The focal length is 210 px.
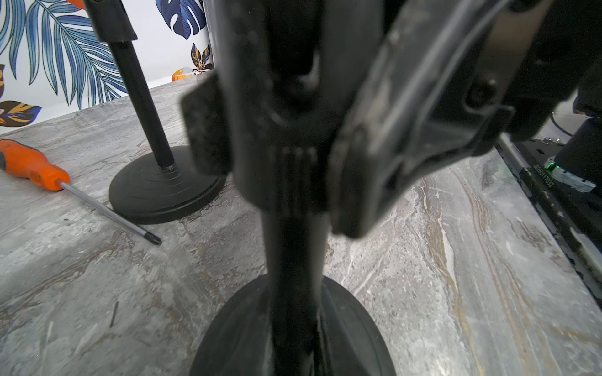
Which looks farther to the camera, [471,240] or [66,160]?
[66,160]

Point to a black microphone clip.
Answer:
[280,98]

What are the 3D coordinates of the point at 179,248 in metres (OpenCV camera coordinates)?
(-0.098, 0.055, 0.176)

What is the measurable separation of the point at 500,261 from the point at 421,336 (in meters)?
0.10

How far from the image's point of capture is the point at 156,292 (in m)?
0.15

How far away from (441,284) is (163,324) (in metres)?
0.20

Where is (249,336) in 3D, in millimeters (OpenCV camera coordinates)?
(-15, 46, 65)

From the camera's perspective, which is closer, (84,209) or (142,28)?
(84,209)

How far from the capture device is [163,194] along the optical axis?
0.664 ft

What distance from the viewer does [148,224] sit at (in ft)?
0.63

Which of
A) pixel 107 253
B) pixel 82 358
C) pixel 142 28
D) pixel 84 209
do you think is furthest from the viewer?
pixel 142 28

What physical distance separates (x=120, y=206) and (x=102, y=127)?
0.23 metres

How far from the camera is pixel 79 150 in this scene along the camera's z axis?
28.7 cm

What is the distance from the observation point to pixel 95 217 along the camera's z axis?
19.8 centimetres

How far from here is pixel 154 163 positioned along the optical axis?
23.0 cm

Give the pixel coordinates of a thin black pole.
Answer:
(293, 257)

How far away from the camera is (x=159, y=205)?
194mm

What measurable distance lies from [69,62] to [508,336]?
677 mm

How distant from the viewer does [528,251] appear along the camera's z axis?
0.18 metres
